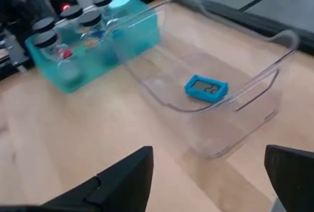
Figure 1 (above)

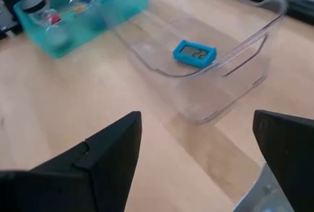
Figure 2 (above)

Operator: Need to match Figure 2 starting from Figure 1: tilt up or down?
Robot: down
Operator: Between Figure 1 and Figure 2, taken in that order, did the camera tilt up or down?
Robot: down
